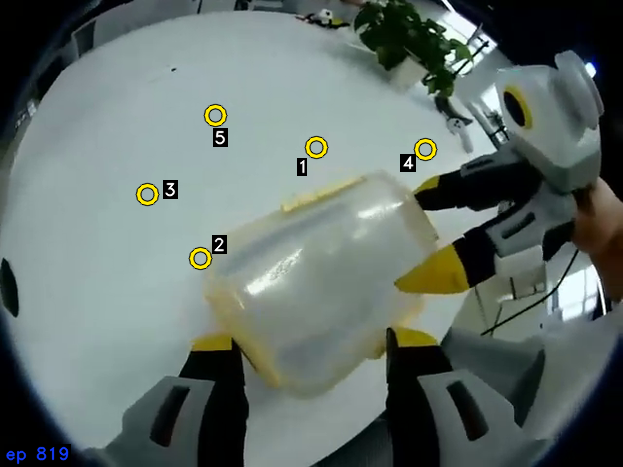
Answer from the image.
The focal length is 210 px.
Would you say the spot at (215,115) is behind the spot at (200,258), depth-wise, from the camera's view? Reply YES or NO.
YES
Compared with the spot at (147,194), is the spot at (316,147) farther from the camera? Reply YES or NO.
YES
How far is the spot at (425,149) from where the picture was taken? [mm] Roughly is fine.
Roughly 379 millimeters from the viewpoint.
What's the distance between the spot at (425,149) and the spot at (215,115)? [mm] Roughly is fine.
Looks like 406 millimeters.
